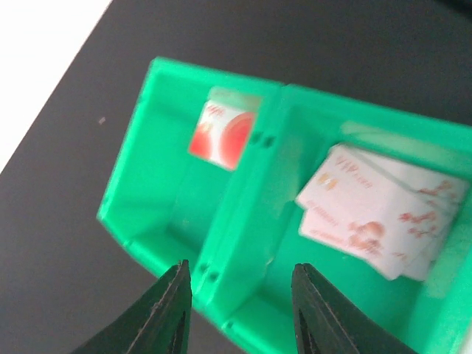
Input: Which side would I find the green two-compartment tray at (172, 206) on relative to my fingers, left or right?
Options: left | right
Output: left
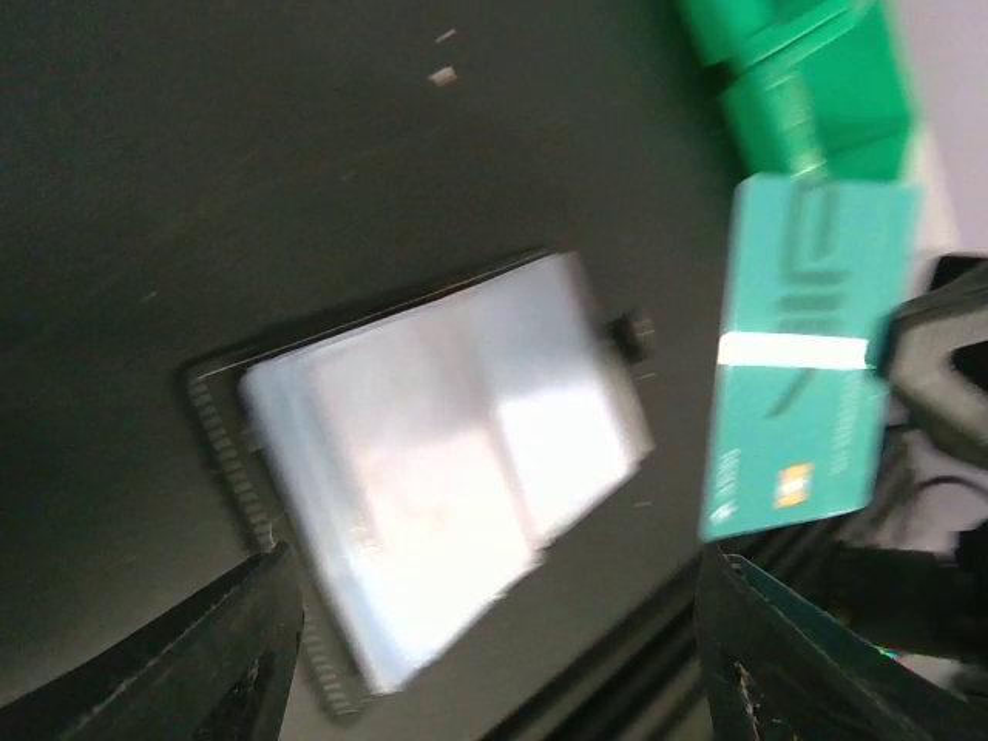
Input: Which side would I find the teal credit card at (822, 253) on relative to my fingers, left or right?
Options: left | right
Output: right
